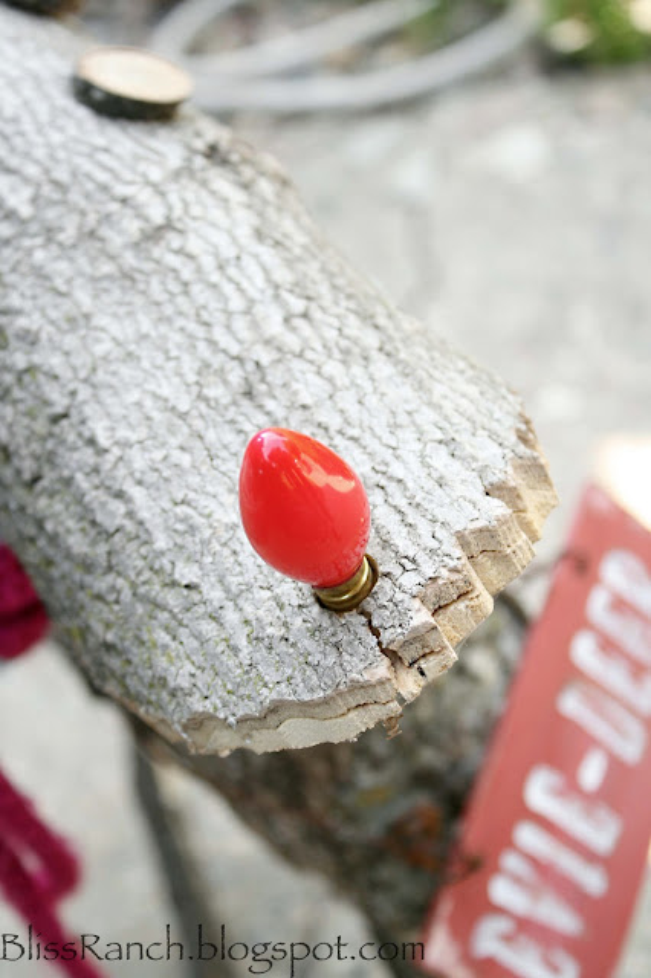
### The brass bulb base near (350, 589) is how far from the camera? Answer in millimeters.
354 mm

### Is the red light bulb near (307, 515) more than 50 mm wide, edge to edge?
no

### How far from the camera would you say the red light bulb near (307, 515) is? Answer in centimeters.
33.0 cm

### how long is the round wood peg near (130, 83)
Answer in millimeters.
36 mm

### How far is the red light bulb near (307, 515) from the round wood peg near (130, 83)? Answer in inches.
7.2 in

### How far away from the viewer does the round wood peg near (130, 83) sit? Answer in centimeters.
44.6 cm

